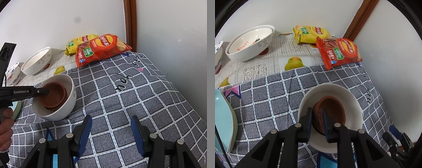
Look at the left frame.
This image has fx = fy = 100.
Tell me which of pixel (85, 53) and the checked cloth @ (140, 99) is more distant from the lens.
pixel (85, 53)
For this image, determine the depth of pixel (123, 132). (in mm) Roughly is fine. Number only.
164
Estimate depth: pixel (169, 44). (in mm) Roughly is fine. Number only.
275
Find the depth of pixel (98, 91). (in mm) Roughly is fine. Number only.
233
Which is the more faraway one, pixel (109, 75) or pixel (128, 155)?
pixel (109, 75)
Estimate the distance from the camera to pixel (84, 34). (in mm) Roughly is fine. Number only.
489
If you measured straight from pixel (84, 34) to the checked cloth @ (140, 99) with a ruler, what would you get (mm)? Roughly is fine. Number only.
472
